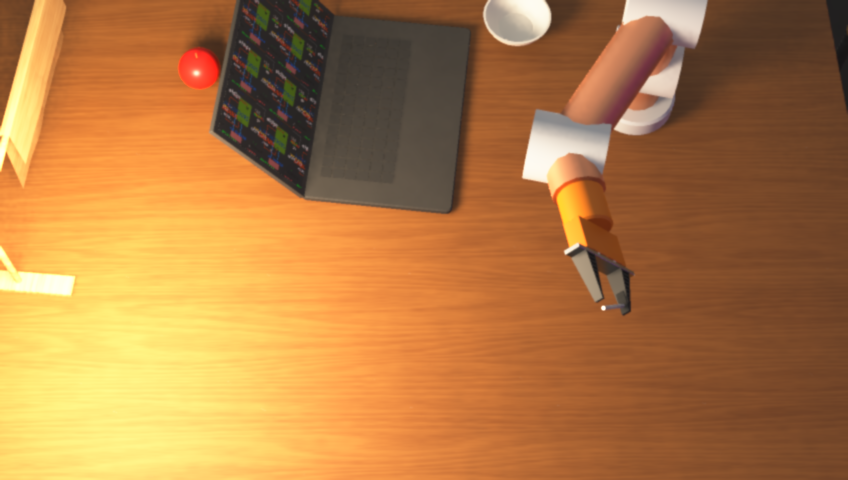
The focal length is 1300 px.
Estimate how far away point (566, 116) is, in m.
1.71
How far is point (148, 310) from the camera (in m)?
1.90
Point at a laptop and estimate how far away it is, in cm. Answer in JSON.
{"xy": [344, 104], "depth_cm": 204.5}
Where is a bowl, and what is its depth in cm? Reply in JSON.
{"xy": [517, 20], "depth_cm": 213.0}
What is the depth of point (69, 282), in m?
1.90
